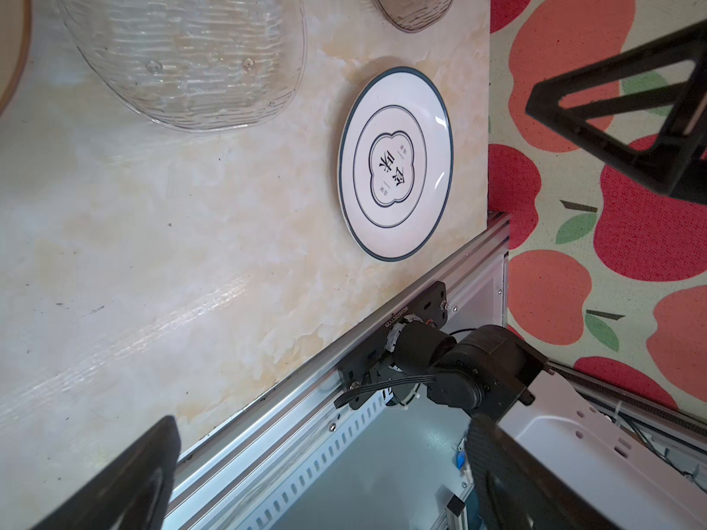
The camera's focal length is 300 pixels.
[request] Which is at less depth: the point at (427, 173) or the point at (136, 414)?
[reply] The point at (136, 414).
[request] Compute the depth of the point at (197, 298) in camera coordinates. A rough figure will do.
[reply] 216 mm.
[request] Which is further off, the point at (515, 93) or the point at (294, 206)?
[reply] The point at (515, 93).
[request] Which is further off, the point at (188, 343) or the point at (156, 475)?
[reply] The point at (188, 343).
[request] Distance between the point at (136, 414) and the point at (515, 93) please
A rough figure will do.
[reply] 594 mm.
